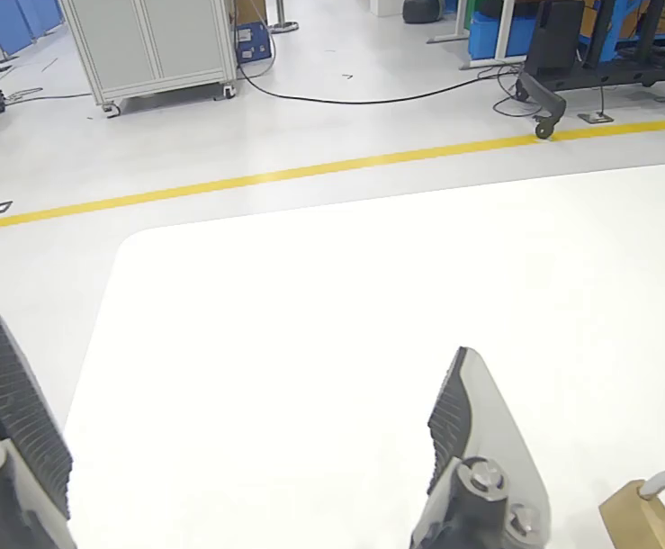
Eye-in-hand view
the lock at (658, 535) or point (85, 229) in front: the lock at (658, 535)
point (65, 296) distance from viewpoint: 52.9 in
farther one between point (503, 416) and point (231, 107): point (231, 107)
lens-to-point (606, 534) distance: 8.8 in
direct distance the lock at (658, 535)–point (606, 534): 1.3 in
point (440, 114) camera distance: 89.6 in
